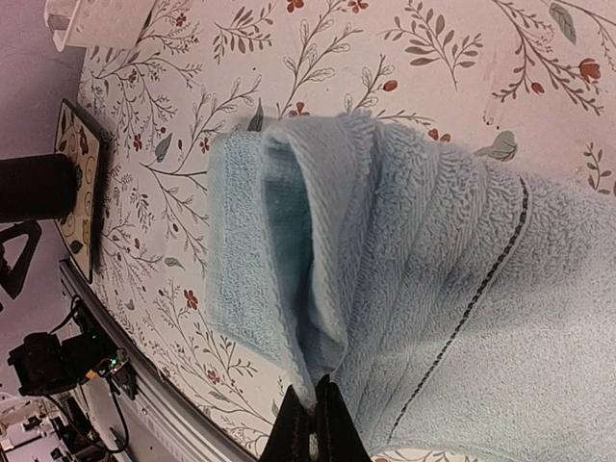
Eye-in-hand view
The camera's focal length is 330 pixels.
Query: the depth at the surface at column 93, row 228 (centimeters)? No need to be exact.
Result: It's about 38 centimeters away.
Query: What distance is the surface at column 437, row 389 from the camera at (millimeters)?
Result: Looks like 153 millimeters.
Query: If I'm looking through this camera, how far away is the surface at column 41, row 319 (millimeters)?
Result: Its depth is about 515 millimeters.
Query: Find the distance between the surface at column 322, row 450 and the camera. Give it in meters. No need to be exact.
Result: About 0.06 meters from the camera.
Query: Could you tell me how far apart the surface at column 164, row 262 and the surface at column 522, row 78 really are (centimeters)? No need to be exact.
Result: 31 centimeters
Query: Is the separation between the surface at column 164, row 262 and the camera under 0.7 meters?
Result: Yes
